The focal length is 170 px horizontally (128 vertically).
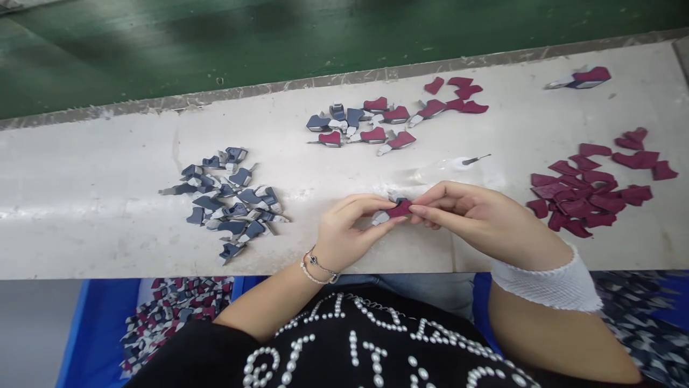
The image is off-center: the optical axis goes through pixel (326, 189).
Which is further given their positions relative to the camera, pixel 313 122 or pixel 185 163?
pixel 185 163

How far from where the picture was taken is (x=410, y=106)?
0.272m

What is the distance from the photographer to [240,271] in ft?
0.911

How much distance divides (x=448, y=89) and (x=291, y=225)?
38.0cm

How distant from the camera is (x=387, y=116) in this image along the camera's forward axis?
0.257 metres

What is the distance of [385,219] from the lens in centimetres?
20.0

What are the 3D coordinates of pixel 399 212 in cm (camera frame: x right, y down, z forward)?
(8.7, 3.6, 20.0)

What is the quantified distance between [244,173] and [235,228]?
4.60 inches

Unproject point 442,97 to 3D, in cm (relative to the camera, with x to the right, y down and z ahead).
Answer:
(18.4, -19.2, 26.5)

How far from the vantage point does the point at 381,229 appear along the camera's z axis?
0.645 feet

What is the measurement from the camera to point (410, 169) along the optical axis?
10.24 inches

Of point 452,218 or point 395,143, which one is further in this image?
point 395,143

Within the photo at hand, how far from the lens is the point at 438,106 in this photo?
0.823 feet

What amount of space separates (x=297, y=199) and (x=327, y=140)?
0.135 m

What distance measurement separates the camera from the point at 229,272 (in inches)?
11.01

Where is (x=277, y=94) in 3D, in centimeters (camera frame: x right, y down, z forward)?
(-8.7, -22.4, 30.1)

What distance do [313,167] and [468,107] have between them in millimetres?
267

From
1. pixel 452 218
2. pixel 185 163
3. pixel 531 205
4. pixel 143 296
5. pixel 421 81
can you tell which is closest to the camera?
pixel 452 218

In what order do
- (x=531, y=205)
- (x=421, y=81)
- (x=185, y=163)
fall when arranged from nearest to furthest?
(x=531, y=205)
(x=421, y=81)
(x=185, y=163)

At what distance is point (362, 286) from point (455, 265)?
0.174 m

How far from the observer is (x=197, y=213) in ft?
0.920

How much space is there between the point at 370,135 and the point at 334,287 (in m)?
0.359

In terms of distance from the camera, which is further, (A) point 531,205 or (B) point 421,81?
(B) point 421,81
